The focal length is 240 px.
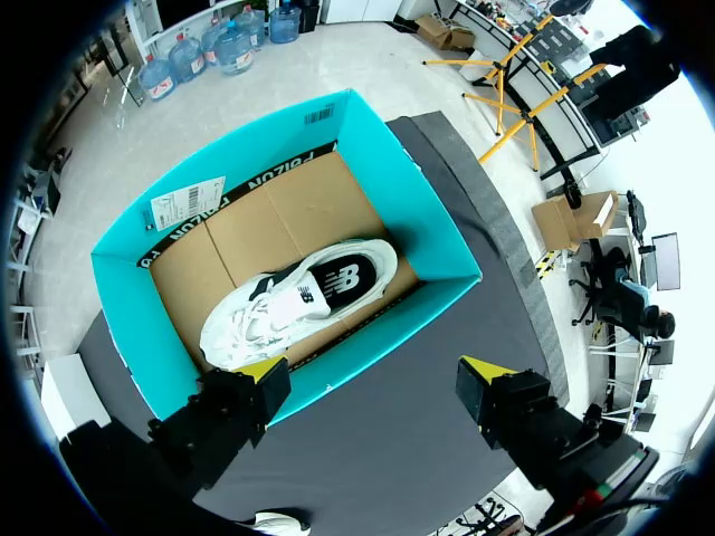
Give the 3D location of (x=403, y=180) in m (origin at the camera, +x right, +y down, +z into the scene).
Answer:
(0.035, -0.113, 0.262)

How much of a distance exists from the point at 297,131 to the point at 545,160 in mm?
2613

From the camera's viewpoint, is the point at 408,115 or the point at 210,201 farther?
the point at 408,115

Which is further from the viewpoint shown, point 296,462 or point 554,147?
point 554,147

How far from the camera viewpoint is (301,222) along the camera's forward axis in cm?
34.4

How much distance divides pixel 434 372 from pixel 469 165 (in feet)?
1.429

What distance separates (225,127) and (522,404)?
1656 millimetres

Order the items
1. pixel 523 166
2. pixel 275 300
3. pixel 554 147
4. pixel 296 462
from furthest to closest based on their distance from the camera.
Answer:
1. pixel 554 147
2. pixel 523 166
3. pixel 296 462
4. pixel 275 300

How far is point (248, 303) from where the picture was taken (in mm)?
256

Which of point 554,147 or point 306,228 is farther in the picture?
point 554,147

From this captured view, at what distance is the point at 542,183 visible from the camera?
163.6 centimetres

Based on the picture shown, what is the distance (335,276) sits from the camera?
11.98 inches

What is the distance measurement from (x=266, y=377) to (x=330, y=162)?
36.4 centimetres

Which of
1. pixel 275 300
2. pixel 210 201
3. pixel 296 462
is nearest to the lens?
pixel 275 300

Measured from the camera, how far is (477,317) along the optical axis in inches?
16.49

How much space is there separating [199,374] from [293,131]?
38.4 centimetres

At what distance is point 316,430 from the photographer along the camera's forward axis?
32.3cm

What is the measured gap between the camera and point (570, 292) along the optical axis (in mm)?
1623

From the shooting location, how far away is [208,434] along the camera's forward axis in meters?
0.042

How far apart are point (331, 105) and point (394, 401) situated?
45.8 centimetres

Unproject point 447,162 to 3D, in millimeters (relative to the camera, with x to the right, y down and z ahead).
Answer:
(153, -235, 434)

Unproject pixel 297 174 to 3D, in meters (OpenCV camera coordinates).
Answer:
(-0.126, -0.164, 0.346)

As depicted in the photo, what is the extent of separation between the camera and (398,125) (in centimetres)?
41.4
